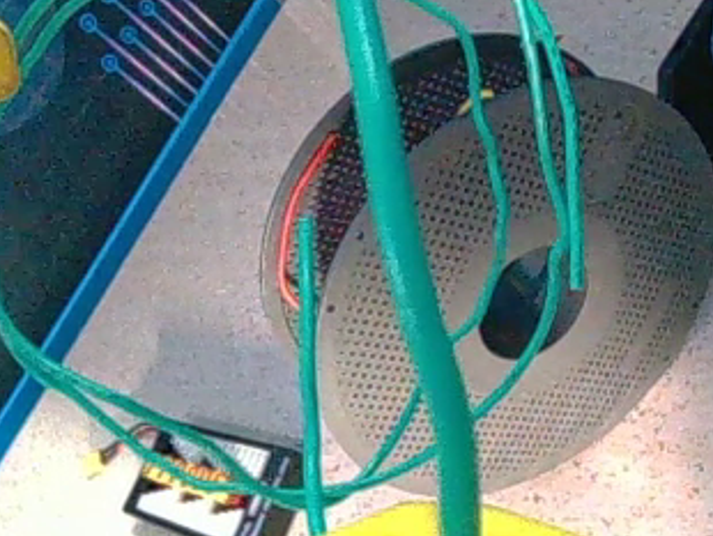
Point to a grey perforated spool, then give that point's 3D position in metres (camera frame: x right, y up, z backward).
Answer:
(622, 228), at (0.113, 0.017, -0.375)

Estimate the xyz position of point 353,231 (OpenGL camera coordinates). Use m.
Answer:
(-0.001, 0.013, -0.324)

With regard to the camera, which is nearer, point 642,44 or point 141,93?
point 642,44

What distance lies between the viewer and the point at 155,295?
796mm

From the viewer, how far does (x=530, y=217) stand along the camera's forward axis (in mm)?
351

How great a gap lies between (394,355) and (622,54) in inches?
12.64

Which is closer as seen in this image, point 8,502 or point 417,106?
point 417,106

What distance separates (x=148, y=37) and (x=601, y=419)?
2.232 ft

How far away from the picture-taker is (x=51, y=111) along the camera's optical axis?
87.9 cm

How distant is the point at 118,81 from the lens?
0.921 m

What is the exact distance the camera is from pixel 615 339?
0.407 m

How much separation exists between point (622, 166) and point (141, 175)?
67.5 centimetres

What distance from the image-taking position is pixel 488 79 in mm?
340

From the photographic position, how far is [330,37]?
0.844 m

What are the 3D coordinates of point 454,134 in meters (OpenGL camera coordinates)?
(0.035, 0.048, -0.318)

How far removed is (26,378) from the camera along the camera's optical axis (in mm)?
886

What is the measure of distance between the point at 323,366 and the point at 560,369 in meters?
0.118

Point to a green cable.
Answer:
(415, 334)

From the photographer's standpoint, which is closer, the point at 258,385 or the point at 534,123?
the point at 534,123
